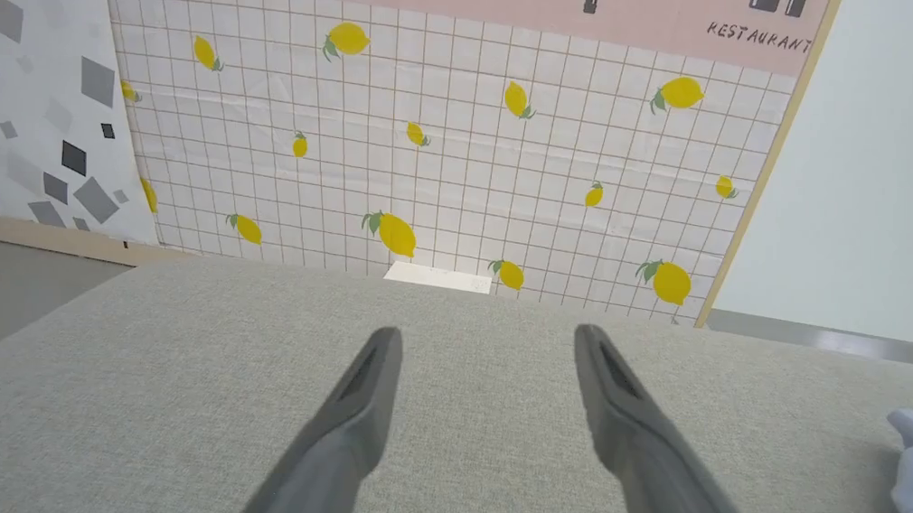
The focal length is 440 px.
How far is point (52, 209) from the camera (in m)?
1.027
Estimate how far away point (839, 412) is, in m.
0.335
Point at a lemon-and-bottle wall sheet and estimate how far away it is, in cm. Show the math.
Pixel: (475, 145)
Opposite edges: (128, 105), (748, 197)
Size in the image = √((748 - 128)² + (197 - 105)²) = 627 px
Physical size ≈ 125.3 cm
Depth = focal length · physical size / size in the image = 440 · 125.3 / 627 = 87.9 cm
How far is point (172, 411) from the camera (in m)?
0.257
